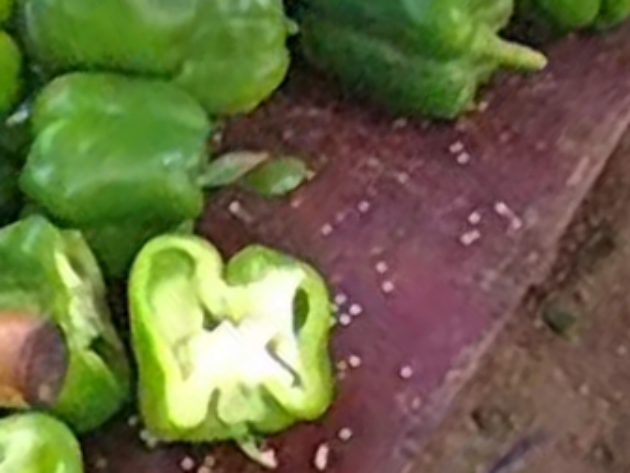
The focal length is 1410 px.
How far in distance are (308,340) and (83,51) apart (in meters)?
0.176

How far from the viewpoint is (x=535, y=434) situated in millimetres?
1011

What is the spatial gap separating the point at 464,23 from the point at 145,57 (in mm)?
178

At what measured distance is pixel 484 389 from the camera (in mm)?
1021

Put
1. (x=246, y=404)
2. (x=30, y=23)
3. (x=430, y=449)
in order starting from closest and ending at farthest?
(x=246, y=404) → (x=30, y=23) → (x=430, y=449)

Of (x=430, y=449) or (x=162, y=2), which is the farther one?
(x=430, y=449)

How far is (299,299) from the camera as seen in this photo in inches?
24.86

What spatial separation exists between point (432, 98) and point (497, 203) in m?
0.076

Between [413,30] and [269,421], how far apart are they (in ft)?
0.786

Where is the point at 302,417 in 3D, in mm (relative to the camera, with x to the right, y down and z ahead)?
(-5, 78, 610)

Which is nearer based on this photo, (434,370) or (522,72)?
(434,370)

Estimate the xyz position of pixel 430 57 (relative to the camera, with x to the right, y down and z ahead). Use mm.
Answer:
(61, -95, 745)

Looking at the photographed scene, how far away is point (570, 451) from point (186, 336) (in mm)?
463

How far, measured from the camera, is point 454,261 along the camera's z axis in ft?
2.326

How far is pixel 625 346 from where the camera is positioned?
3.474ft

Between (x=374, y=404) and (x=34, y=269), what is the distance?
0.539ft

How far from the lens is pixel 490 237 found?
28.16 inches

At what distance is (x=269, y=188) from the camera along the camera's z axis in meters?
0.754

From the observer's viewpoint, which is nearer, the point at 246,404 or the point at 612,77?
the point at 246,404

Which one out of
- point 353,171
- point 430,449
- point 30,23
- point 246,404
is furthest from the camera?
point 430,449

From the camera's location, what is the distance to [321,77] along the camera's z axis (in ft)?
2.563

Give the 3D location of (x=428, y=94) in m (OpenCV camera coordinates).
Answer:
(0.063, -0.078, 0.772)

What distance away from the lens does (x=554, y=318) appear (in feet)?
3.540
